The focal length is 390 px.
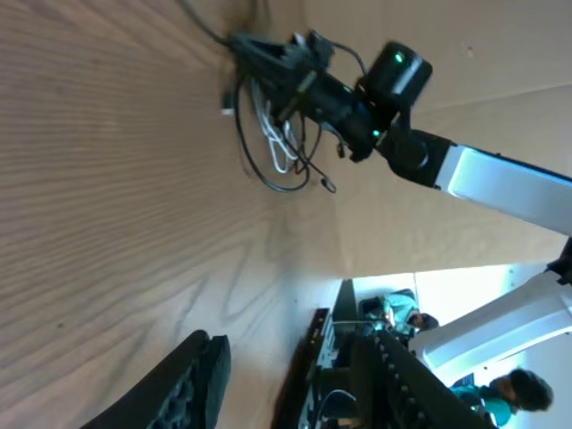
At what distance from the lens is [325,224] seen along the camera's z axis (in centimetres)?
87.2

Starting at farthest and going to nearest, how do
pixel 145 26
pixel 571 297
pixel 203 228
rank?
pixel 571 297, pixel 203 228, pixel 145 26

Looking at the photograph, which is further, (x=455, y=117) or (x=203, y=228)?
(x=455, y=117)

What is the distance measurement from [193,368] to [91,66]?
212mm

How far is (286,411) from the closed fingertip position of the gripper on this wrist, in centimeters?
40.7

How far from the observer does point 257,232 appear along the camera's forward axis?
457 mm

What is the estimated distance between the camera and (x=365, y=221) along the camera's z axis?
3.303 ft

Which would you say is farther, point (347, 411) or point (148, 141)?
point (347, 411)

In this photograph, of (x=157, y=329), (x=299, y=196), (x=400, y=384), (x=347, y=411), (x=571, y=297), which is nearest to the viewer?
(x=400, y=384)

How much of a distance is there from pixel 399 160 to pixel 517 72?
0.629m

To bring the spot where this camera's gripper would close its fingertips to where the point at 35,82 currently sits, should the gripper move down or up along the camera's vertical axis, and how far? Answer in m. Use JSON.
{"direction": "up", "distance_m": 0.098}

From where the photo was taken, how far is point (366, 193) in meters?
0.989

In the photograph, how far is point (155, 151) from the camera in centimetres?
27.9

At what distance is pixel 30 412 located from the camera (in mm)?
166

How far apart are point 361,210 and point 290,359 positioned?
56.5 cm

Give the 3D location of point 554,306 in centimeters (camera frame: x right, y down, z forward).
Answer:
(29.2, 10.0, 41.2)

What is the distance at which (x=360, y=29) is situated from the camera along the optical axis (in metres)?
0.905

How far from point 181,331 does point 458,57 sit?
0.866 meters

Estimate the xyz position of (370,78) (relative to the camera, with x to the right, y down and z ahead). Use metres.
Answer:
(0.095, -0.154, 0.435)

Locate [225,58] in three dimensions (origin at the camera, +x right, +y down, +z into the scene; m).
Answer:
(-0.066, -0.172, 0.427)

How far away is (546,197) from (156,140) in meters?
0.391

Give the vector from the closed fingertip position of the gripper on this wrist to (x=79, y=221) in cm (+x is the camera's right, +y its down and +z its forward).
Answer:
(-10.9, -3.0, 11.0)

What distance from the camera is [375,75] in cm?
43.0

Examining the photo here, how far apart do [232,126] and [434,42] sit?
2.185 ft

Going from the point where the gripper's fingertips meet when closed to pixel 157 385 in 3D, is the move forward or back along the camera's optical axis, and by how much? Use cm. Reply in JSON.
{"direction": "back", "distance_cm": 3.0}

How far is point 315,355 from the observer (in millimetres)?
549

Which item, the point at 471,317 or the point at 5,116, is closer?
the point at 5,116
